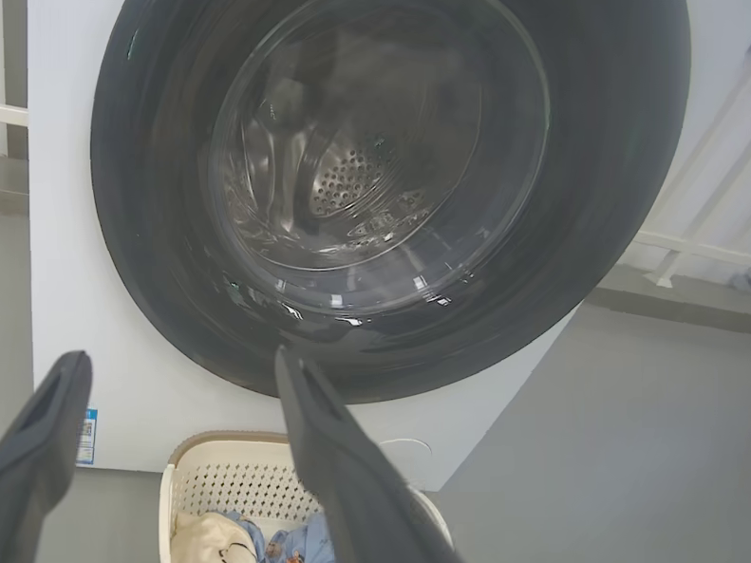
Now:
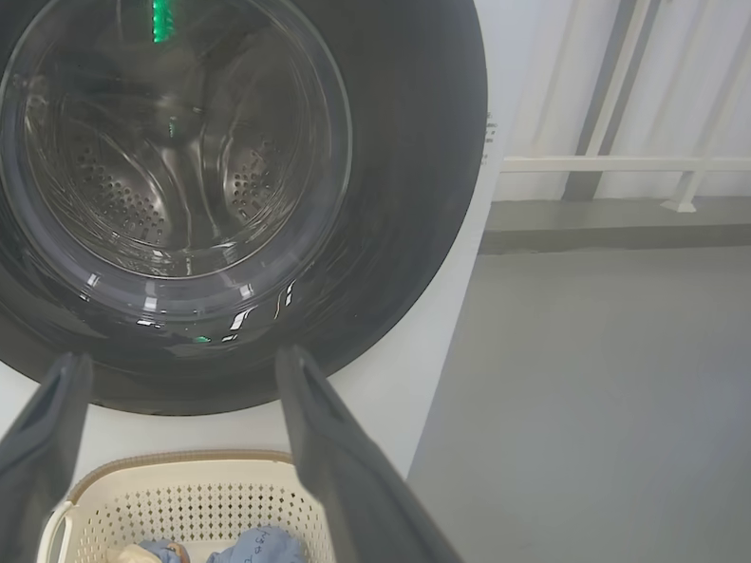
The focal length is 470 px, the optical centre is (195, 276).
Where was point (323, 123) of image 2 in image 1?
[509, 158]
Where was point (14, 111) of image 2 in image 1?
[243, 77]
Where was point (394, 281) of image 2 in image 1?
[528, 312]
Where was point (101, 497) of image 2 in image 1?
[188, 464]
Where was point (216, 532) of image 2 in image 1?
[284, 512]
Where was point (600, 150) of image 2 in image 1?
hidden
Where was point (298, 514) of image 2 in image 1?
hidden
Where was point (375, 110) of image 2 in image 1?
[570, 159]
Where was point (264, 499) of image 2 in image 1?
hidden
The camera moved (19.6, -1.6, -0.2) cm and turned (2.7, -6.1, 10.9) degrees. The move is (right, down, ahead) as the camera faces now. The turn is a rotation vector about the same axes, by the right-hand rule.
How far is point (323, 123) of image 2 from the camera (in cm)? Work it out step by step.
Match in image 1: (509, 158)
Lens distortion: small
Without the rotation = (509, 158) rotated by (-2.7, 6.1, -10.9) degrees = (553, 107)
Disparity in x = 553 - 323 = 230 px
Pixels from centre = 553 - 195 = 358 px
Depth = (focal length · move right - pixels from centre · move ahead) / disparity = (470 · 19.6 - 358 · (-0.2)) / 230 = (9212 - (-71.6)) / 230 = 9283.6 / 230 = 40.4 cm
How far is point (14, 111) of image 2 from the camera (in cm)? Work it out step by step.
Match in image 1: (243, 77)
Lens distortion: small
Without the rotation = (243, 77) rotated by (-2.7, 6.1, -10.9) degrees = (256, 90)
Disparity in x = 256 - 14 = 242 px
Pixels from centre = 256 - 195 = 61 px
Depth = (focal length · move right - pixels from centre · move ahead) / disparity = (470 · 19.6 - 61 · (-0.2)) / 242 = (9212 - (-12.2)) / 242 = 9224.2 / 242 = 38.1 cm
